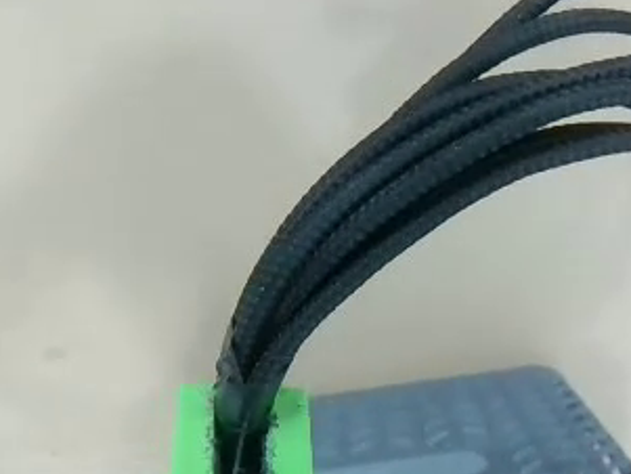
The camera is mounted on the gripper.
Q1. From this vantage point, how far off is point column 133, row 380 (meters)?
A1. 0.38 meters

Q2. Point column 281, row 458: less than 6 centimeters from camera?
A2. no

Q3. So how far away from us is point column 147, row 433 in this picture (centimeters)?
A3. 39 centimeters

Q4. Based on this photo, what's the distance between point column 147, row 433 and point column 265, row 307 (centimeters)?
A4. 29 centimeters

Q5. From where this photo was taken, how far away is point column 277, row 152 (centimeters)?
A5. 35 centimeters

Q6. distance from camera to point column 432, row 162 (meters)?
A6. 0.12 meters

